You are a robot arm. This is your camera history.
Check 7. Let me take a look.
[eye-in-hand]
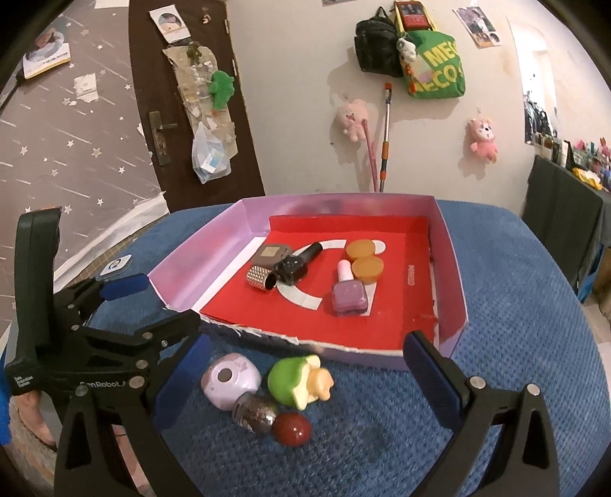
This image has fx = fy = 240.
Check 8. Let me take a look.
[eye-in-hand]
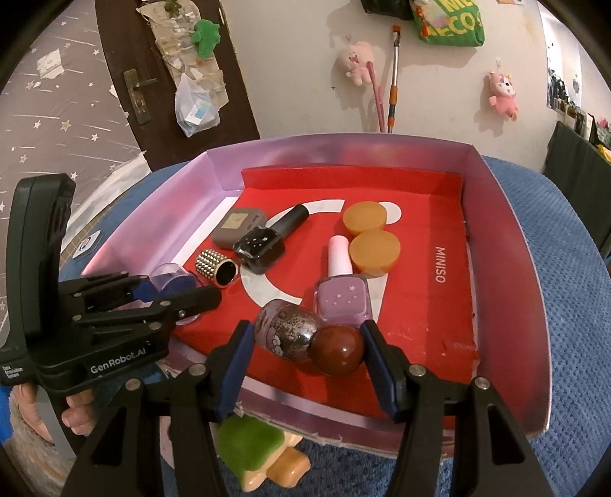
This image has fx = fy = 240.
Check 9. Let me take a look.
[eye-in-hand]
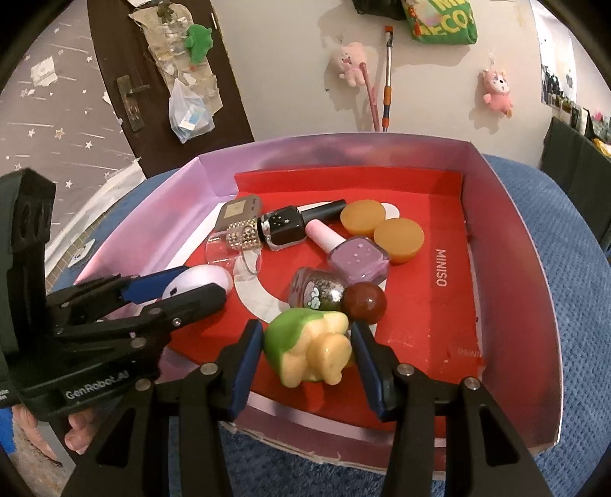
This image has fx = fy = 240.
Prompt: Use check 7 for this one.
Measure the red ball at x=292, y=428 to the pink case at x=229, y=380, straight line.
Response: About 6.6 centimetres, straight-line.

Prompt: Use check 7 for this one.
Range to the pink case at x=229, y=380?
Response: Roughly 16.6 centimetres from the viewpoint.

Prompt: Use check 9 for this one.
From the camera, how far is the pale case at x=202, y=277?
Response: Roughly 13.8 centimetres from the viewpoint.

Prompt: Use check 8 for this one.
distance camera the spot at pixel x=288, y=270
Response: 18.8 centimetres, roughly.

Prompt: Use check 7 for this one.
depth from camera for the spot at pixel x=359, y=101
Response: It's 102.7 centimetres away.

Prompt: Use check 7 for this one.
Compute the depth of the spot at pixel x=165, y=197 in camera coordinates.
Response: Depth: 85.4 centimetres.

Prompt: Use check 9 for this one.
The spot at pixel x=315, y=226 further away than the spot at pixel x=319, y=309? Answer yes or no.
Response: Yes.

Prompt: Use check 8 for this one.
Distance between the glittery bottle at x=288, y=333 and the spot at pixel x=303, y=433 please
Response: Best guess: 4.9 centimetres.

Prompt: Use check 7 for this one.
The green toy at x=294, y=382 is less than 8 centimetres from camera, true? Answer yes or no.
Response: No.

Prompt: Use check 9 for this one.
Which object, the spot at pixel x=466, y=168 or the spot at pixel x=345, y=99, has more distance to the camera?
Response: The spot at pixel x=345, y=99, by depth.

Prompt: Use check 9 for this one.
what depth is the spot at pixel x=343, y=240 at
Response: I'd estimate 17.1 centimetres.

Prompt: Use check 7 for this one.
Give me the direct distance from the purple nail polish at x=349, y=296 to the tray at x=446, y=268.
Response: It comes to 10.0 centimetres.

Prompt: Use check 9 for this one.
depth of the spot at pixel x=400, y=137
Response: 17.6 centimetres.

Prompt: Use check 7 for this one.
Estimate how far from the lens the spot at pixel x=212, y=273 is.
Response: Looks like 33.6 centimetres.

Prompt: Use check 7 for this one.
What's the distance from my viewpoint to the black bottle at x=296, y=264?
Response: Estimated at 28.7 centimetres.

